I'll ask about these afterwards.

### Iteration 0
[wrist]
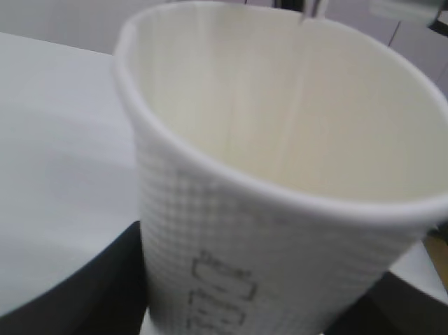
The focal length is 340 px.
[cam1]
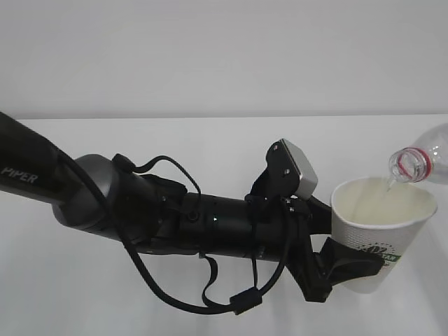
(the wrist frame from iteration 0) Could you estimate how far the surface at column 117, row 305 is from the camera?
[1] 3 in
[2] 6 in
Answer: 1

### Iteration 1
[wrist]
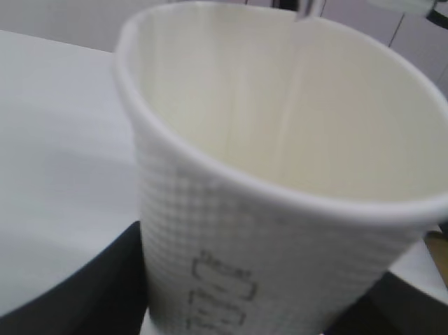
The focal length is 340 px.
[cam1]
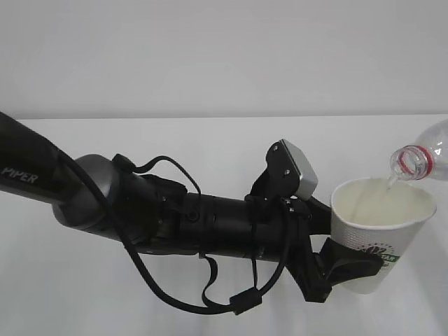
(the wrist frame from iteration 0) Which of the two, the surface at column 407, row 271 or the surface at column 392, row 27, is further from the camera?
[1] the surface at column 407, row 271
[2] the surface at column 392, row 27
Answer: 2
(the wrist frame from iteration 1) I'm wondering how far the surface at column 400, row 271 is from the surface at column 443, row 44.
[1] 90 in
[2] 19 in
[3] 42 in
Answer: 2

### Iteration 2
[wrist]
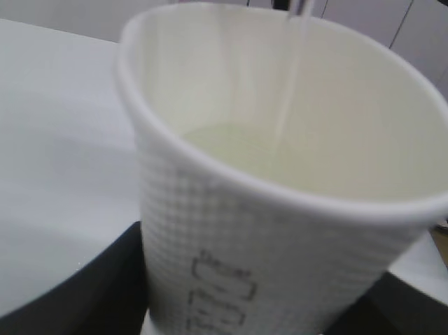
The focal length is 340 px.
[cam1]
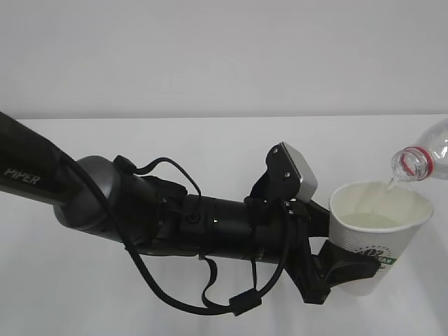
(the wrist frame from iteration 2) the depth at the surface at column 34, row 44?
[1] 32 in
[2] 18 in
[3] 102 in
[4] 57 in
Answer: 2
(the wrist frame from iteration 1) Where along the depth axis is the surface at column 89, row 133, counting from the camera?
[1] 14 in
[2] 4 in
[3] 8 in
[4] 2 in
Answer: 1
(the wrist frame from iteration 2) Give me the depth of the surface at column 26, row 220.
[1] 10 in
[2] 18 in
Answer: 1
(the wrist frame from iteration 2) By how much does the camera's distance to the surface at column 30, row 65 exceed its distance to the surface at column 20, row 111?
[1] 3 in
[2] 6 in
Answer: 1
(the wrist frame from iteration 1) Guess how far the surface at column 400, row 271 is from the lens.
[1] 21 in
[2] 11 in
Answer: 2
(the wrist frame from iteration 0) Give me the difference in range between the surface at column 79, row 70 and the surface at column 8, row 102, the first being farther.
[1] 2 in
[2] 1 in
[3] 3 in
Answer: 3
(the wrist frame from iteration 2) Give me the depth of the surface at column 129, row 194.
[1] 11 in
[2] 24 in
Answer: 1
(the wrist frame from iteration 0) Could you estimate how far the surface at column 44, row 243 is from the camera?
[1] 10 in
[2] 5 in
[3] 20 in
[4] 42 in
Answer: 1
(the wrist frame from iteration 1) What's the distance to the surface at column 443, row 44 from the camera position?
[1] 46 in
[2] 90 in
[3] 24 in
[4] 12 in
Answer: 3
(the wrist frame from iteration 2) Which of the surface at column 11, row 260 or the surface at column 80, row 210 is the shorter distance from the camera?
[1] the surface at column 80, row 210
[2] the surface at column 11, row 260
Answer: 2
